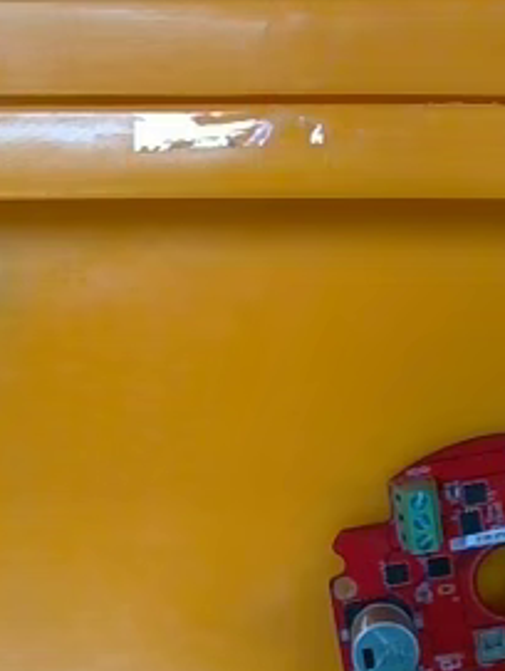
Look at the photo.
In this image, the depth of the surface at (60,196) is roughly 6.6 inches.
Of the pair the surface at (139,273) and the surface at (63,33), the one farther out is the surface at (139,273).
The distance between the camera and the surface at (50,75) comes out to 6.4 inches.
The surface at (85,21) is at a depth of 6.4 inches.
The surface at (6,382) lies at roughly 9.5 inches from the camera.
Taking depth into account, the surface at (63,33) and the surface at (60,196) are 1.0 inches apart.
